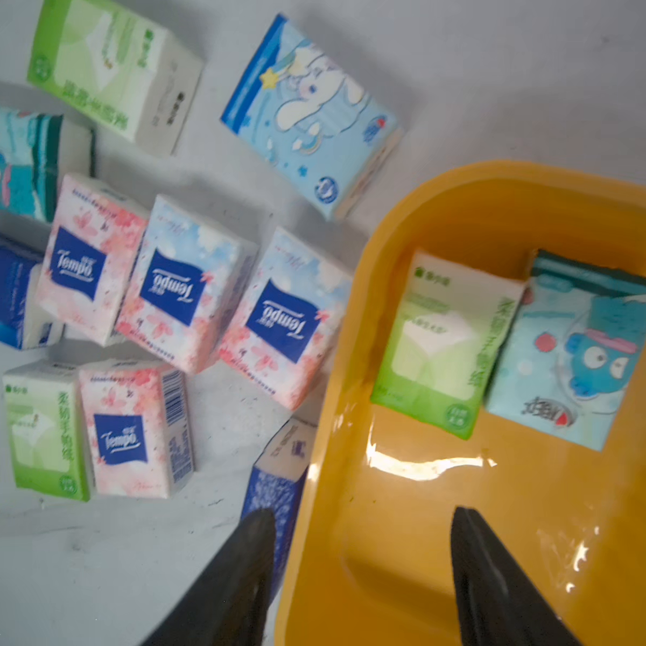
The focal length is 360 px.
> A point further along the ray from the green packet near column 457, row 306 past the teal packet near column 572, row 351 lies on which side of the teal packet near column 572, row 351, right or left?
Right
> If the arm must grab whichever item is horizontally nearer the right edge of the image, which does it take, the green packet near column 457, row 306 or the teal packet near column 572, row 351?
The teal packet
